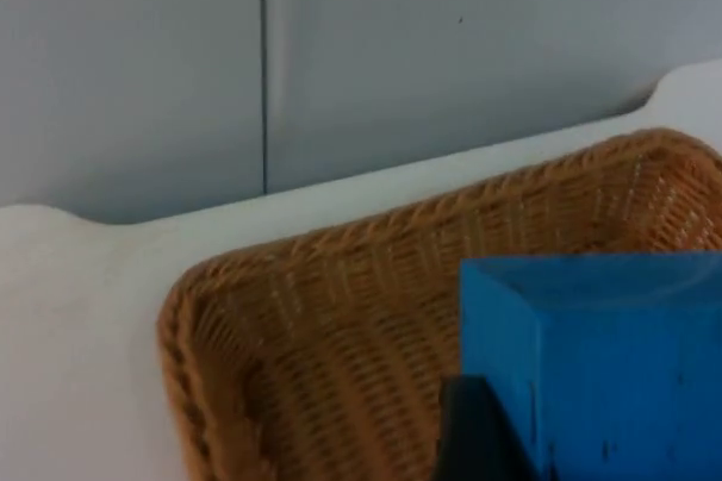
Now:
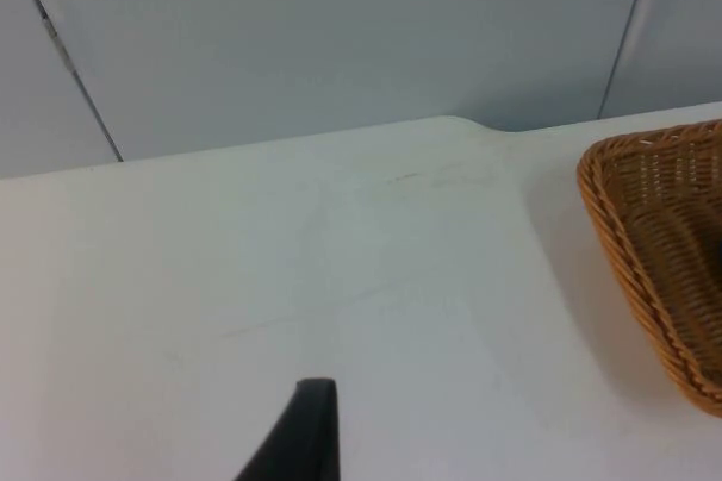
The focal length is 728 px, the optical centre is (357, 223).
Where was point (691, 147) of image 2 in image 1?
[339, 258]
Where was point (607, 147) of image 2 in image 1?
[207, 274]
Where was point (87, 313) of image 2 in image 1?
out of view
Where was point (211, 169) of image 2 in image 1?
out of view
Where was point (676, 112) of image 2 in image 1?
[352, 182]
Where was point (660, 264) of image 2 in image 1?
[305, 439]
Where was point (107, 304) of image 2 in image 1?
out of view
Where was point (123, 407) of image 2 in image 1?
out of view
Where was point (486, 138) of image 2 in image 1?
[76, 240]
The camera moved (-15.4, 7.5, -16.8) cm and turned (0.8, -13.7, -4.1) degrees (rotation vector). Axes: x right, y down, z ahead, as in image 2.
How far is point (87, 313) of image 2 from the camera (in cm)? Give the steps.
In image 1: out of view, so can't triangulate
Estimated depth ≈ 50.3 cm
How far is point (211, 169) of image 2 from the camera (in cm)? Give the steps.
In image 1: out of view, so can't triangulate
Estimated depth ≈ 57.3 cm
